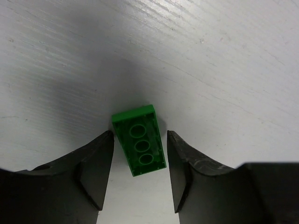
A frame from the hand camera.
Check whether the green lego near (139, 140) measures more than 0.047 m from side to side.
no

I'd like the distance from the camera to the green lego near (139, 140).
approximately 0.146 m

